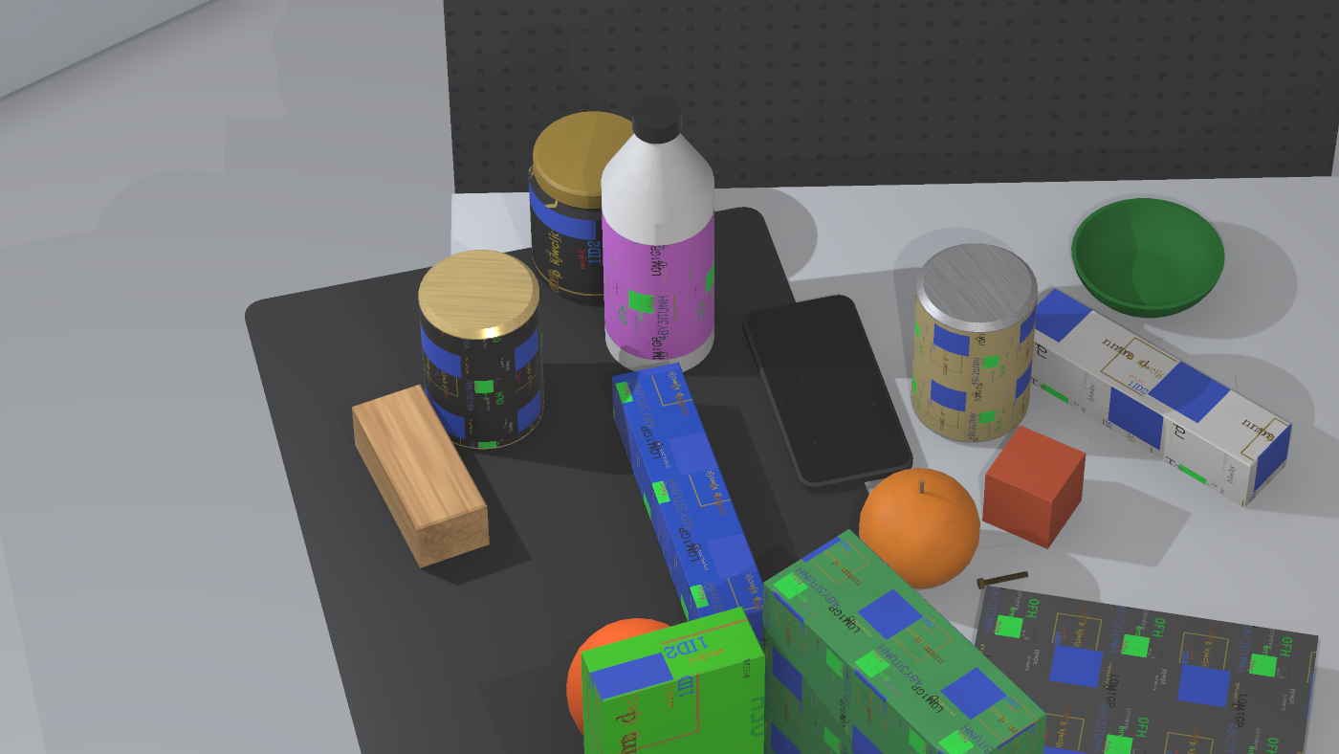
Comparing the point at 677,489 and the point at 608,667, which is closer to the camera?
the point at 608,667

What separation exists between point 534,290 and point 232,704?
0.821m

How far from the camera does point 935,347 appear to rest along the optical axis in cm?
274.3

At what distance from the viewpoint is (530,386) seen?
277.0 cm

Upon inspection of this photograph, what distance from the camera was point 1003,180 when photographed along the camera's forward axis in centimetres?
326.4

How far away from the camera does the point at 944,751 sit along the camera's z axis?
7.758 feet

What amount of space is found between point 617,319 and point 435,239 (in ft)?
3.234

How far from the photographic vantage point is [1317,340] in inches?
112.36

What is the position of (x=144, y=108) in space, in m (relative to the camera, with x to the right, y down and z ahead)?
(-0.454, -0.232, 3.889)

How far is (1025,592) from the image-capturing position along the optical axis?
268.1 centimetres

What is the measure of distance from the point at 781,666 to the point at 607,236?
0.395 m

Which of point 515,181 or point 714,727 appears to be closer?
point 714,727

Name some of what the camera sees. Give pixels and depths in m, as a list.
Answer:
- bolt (1000, 579): 2.720 m
- cube (1033, 487): 2.715 m

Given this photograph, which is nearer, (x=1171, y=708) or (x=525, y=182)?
(x=1171, y=708)

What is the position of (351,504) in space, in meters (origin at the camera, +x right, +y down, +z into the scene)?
(-0.196, 0.079, 2.767)

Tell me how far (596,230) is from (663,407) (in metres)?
0.131

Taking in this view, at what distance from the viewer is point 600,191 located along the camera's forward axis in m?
2.803

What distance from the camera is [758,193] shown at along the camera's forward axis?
294.4 centimetres
